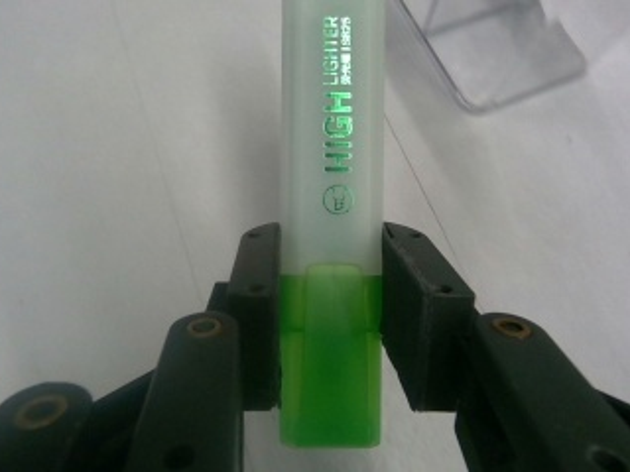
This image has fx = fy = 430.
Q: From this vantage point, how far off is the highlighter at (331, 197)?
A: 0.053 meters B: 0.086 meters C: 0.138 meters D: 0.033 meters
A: B
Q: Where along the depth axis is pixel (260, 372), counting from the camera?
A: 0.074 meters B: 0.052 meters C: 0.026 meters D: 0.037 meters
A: A
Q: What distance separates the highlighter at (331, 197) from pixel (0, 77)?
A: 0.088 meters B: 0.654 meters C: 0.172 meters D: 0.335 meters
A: C
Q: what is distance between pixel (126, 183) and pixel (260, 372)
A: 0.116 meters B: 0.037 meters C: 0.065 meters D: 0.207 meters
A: A
